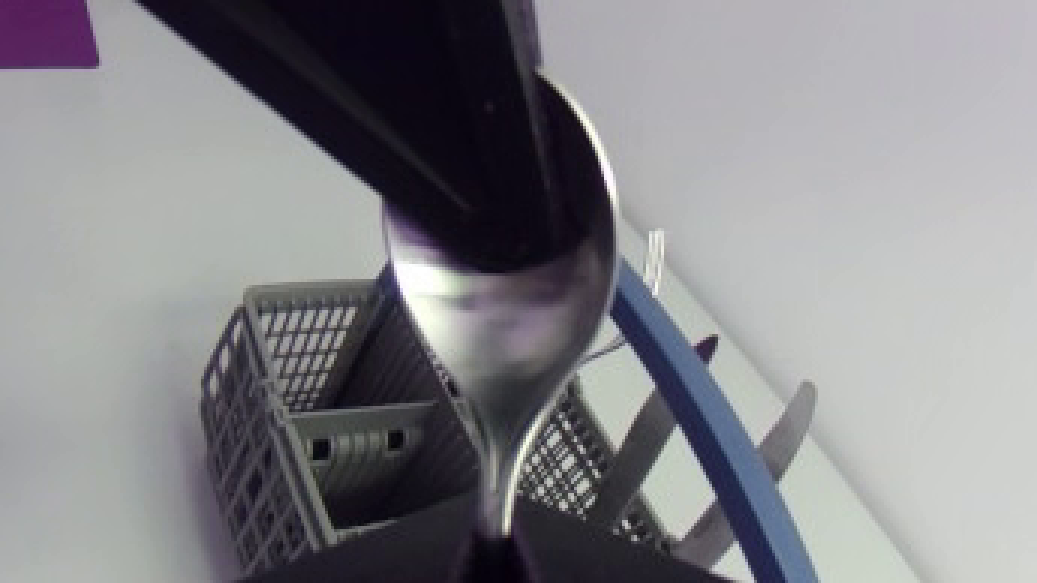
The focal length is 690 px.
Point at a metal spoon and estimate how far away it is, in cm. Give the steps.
Location: (506, 326)
Endpoints: (426, 339), (614, 275)
Apparent size = √((614 - 426)² + (339 - 275)²) = 199 px
Actual size ≈ 2.5 cm
Depth = focal length · actual size / apparent size = 690 · 2.5 / 199 = 8.7 cm
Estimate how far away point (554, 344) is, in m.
0.084
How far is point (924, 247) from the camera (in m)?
0.583
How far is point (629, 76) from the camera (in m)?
0.799
